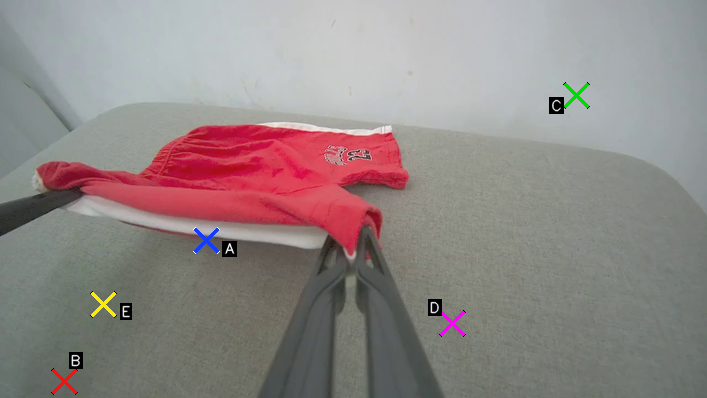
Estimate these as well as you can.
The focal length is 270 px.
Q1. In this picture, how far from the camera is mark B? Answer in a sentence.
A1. It's 8.4 in away.

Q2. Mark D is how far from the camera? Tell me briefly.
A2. Close to 9.1 in.

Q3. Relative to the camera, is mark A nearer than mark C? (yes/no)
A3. Yes.

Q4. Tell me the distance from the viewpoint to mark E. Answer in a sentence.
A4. The camera is 10.0 in from mark E.

